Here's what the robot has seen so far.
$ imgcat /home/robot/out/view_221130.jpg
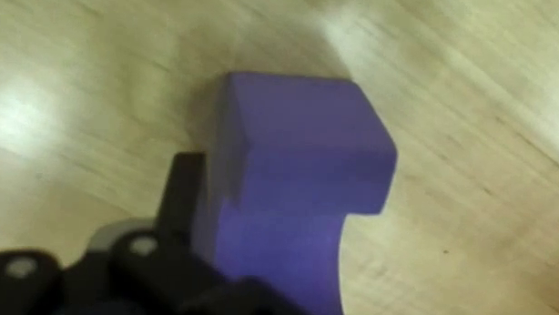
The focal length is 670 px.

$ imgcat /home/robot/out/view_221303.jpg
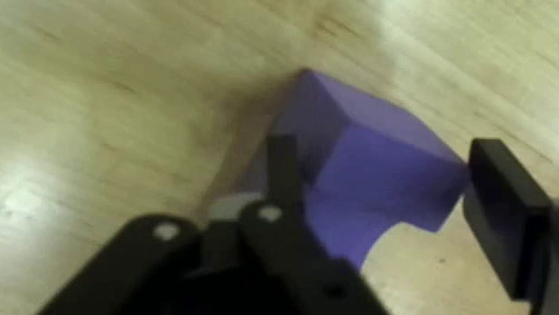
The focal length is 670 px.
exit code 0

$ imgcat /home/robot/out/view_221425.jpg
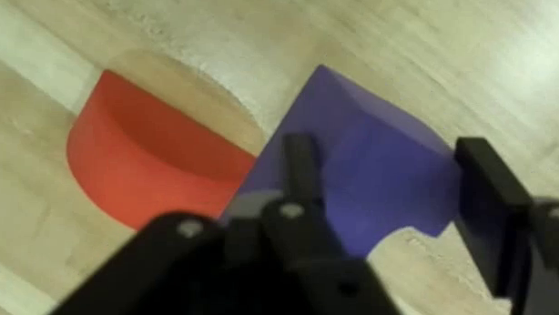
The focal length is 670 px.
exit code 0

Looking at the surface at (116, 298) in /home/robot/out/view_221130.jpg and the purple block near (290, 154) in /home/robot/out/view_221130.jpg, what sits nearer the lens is the surface at (116, 298) in /home/robot/out/view_221130.jpg.
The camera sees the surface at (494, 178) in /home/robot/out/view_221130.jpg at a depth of 0.218 m.
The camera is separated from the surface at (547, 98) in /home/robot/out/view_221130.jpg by 0.205 m.
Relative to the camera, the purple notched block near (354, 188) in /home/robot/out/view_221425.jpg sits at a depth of 0.161 m.
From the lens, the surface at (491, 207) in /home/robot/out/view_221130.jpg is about 0.225 m away.
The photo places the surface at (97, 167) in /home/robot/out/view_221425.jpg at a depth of 0.265 m.
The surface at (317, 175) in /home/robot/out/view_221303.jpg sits 0.156 m from the camera.
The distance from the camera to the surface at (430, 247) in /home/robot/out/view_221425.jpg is 0.307 m.
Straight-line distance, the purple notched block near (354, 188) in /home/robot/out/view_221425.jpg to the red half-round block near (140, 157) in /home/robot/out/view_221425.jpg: 0.119 m.
